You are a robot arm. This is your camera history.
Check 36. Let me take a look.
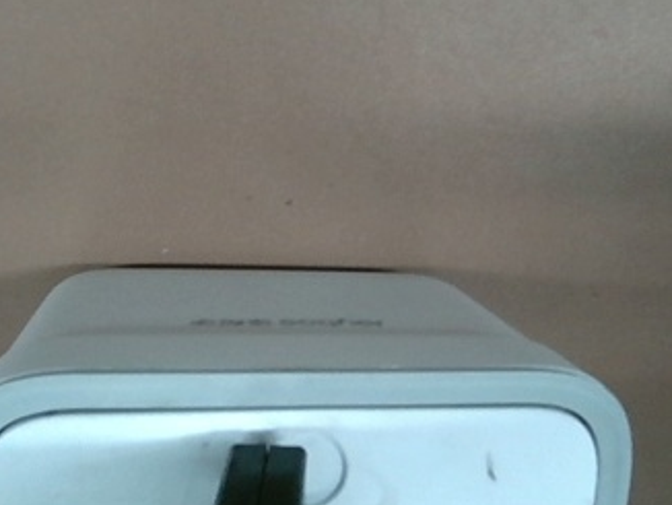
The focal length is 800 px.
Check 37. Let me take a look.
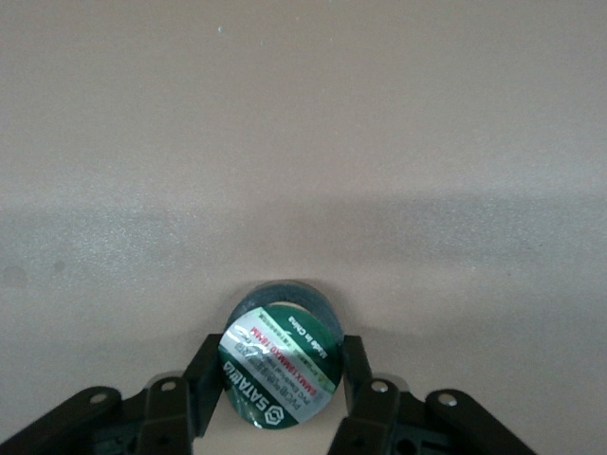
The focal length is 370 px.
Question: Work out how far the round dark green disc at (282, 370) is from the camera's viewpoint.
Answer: 13.6 cm

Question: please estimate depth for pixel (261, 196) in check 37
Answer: 16.0 cm

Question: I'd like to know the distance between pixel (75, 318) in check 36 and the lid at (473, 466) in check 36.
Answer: 10.0 cm

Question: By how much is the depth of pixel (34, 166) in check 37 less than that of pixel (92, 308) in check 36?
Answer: 4.7 cm

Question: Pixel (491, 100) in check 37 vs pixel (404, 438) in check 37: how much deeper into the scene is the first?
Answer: 5.5 cm

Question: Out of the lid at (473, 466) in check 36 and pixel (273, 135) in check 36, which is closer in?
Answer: the lid at (473, 466) in check 36

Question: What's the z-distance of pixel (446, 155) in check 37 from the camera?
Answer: 16.0 cm

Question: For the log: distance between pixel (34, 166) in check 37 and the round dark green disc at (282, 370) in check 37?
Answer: 13.8 cm

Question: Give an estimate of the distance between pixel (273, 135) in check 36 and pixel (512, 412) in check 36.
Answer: 13.2 cm

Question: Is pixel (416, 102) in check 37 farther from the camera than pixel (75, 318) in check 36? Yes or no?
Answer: no

